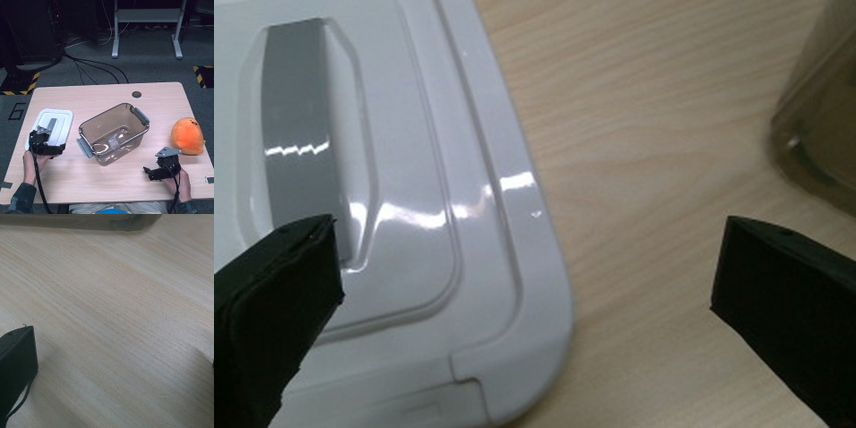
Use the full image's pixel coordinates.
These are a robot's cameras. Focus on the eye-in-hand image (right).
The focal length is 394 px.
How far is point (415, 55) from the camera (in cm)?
18.8
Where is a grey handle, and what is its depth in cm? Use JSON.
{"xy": [297, 129], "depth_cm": 15.1}
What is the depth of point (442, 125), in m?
0.175
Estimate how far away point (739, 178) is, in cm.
17.0
